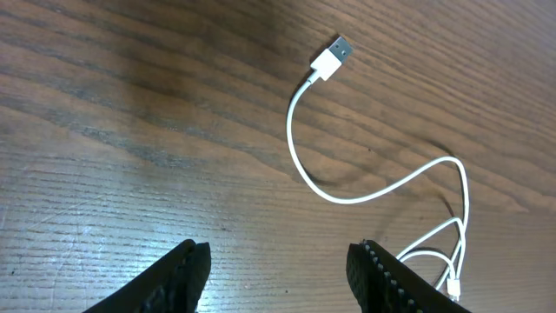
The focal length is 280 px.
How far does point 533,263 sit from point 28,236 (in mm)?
464

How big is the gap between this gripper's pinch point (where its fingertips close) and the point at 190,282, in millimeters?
29

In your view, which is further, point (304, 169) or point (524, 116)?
point (524, 116)

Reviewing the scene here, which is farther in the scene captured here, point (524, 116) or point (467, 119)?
point (524, 116)

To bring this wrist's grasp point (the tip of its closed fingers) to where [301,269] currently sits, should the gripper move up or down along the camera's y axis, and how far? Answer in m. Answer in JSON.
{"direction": "down", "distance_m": 0.045}

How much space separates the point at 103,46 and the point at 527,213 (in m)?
0.406

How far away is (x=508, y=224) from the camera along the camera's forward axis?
0.291 meters

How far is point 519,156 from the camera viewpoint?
278mm

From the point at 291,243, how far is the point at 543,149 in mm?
293

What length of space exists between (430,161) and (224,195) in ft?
0.553

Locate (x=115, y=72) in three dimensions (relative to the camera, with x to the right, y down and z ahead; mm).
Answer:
(-80, -41, 136)

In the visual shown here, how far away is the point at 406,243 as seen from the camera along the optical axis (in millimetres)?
235

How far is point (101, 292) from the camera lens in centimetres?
15.0

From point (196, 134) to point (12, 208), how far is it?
90mm

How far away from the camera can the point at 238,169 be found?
168 mm

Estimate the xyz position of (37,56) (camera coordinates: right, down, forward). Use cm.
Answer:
(-10.7, -4.5, 12.4)

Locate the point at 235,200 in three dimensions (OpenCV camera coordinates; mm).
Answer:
(-27, 26, 171)

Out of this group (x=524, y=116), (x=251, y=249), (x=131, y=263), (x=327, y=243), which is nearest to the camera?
(x=131, y=263)

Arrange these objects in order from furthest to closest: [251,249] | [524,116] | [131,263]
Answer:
[524,116]
[251,249]
[131,263]

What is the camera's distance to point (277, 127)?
0.173 m

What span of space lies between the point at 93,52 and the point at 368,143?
172mm

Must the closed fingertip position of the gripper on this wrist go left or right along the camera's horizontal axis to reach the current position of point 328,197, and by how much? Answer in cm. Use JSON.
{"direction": "right", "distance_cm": 3.4}

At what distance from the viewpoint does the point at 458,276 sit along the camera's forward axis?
0.271 metres

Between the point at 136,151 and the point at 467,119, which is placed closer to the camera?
the point at 136,151

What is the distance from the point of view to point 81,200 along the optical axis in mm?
139

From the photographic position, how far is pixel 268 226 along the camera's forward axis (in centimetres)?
18.2

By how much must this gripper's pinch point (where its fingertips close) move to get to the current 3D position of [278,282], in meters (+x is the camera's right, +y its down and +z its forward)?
(0.000, 0.052, 0.097)
